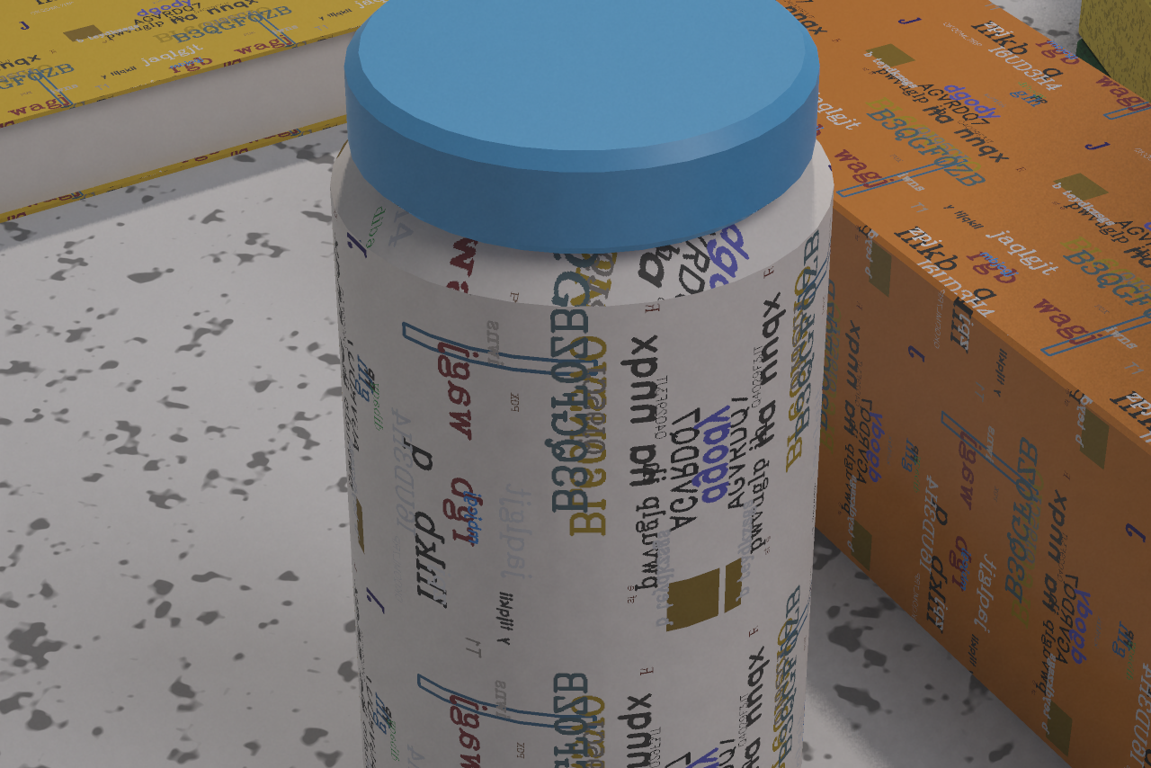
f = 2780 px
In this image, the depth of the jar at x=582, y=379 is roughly 361 millimetres.
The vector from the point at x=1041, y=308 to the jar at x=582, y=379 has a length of 104 millimetres.
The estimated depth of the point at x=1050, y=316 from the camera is 433 millimetres.
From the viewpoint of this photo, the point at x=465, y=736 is 400 millimetres away.
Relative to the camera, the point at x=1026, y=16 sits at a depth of 675 millimetres.
